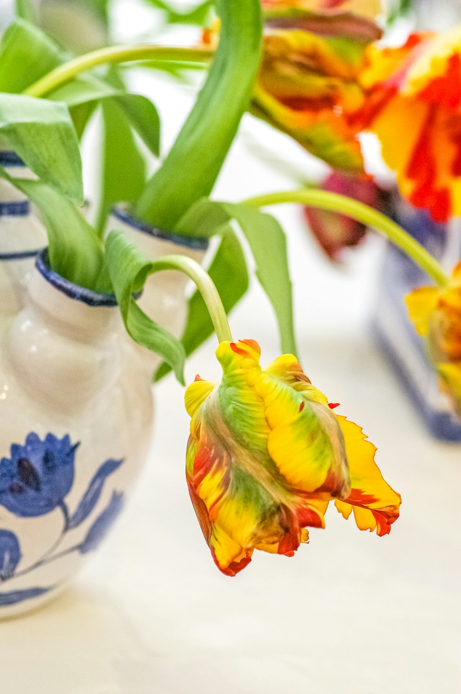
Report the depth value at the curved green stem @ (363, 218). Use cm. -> 46.5 cm
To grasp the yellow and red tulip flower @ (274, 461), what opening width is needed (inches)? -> 2.6 in
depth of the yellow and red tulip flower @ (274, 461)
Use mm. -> 329 mm
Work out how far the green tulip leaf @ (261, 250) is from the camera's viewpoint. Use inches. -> 16.6 in
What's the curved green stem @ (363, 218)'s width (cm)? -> 0.7 cm
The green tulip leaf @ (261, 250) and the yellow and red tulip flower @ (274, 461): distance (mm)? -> 113 mm
